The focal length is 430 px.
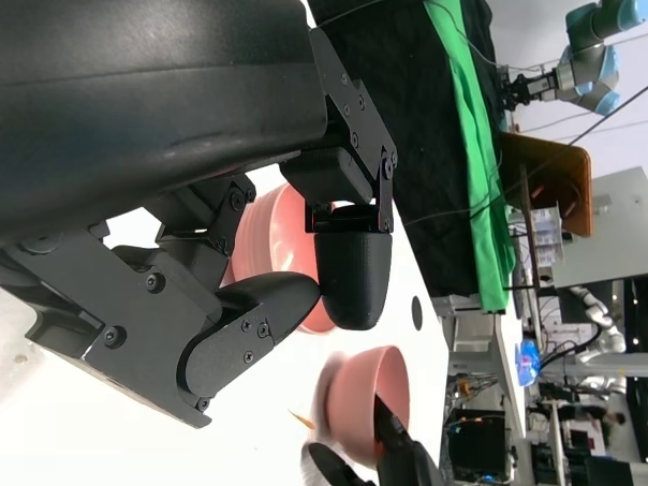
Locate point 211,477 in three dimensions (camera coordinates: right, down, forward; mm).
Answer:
(-73, 153, 274)

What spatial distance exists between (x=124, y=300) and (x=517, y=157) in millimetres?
1242

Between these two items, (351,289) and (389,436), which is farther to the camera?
(389,436)

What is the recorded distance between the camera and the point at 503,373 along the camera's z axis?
131.0cm

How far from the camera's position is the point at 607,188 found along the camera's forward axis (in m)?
1.520

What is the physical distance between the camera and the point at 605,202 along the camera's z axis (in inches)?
58.52

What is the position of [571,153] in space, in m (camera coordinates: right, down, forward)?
(0.598, -0.216, 1.009)

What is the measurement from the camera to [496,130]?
1193 mm

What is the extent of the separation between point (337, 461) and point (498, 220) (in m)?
0.857

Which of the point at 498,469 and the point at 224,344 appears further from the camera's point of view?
the point at 498,469

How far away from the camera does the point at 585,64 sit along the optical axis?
3.663 ft

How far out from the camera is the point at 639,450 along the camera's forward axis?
10.334ft

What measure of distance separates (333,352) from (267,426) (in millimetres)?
125

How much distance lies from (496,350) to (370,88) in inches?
34.90

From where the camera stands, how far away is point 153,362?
8.4 centimetres

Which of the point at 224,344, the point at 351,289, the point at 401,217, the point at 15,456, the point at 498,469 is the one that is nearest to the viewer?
the point at 224,344

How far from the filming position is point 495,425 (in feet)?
8.525

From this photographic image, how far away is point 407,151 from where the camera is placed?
90.8 centimetres

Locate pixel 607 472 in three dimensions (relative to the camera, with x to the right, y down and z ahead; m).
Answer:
(1.749, 1.418, 2.535)

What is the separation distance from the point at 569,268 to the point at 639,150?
0.772m

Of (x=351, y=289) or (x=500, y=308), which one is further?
(x=500, y=308)

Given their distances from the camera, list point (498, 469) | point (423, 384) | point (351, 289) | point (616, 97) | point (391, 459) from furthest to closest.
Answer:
point (498, 469)
point (616, 97)
point (423, 384)
point (391, 459)
point (351, 289)

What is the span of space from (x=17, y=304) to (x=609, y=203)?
5.683 ft
